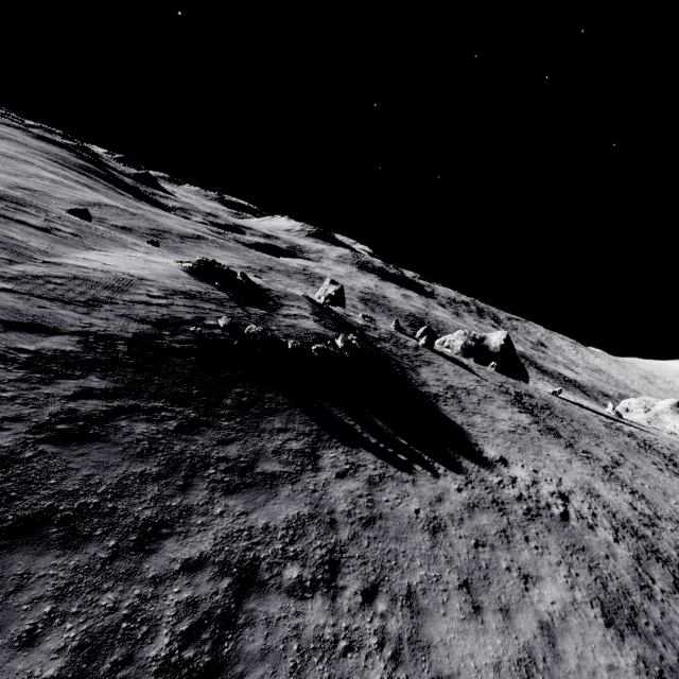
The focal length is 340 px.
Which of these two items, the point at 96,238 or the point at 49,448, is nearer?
the point at 49,448

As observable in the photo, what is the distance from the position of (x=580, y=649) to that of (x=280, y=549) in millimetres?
8420

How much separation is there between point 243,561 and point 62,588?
3179 mm

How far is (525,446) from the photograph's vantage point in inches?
875

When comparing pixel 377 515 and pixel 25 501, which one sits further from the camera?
pixel 377 515

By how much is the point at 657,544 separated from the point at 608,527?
107 inches

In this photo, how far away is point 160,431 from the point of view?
975 cm

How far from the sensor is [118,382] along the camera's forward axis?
10.9 meters

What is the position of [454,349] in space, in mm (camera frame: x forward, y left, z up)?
(52500, -17801, -1559)

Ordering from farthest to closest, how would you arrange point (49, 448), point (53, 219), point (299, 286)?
1. point (299, 286)
2. point (53, 219)
3. point (49, 448)

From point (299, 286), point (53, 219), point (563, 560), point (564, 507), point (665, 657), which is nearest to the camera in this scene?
point (665, 657)

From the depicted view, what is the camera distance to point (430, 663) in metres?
7.09

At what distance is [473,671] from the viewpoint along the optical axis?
7309mm

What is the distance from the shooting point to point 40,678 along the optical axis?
4516mm

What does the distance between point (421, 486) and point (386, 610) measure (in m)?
5.85

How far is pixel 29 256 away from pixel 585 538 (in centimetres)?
2747

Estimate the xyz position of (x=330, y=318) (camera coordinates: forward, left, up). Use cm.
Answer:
(2870, 76, 175)

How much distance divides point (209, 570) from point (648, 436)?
56.3m

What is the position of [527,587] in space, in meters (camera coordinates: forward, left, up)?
(10.36, -5.75, -7.56)

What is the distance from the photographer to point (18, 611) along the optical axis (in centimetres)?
498

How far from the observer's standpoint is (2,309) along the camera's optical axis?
11203mm

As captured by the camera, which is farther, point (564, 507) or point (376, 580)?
point (564, 507)

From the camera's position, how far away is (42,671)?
15.0ft
